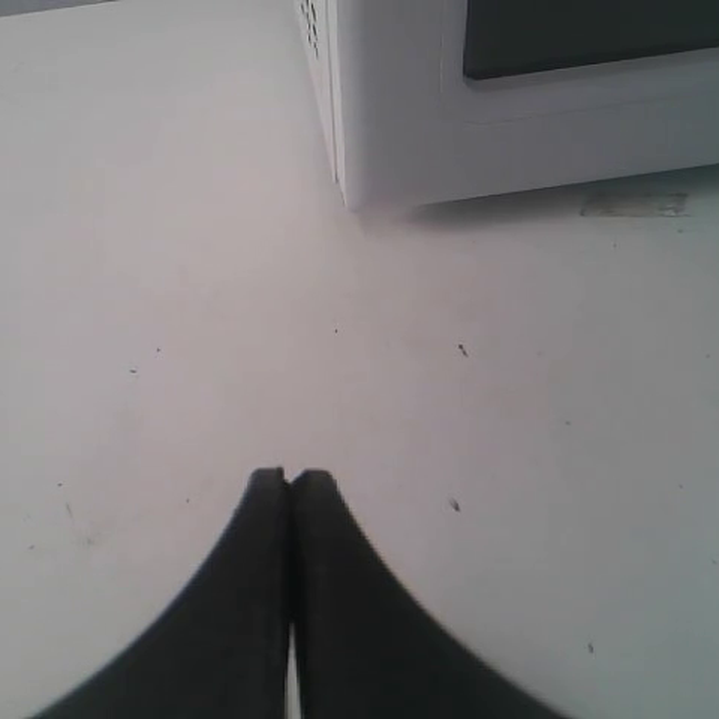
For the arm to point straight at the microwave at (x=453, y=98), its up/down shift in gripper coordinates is 2.0 inches up.
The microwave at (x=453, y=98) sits 10.0 inches from the gripper's fingertips.
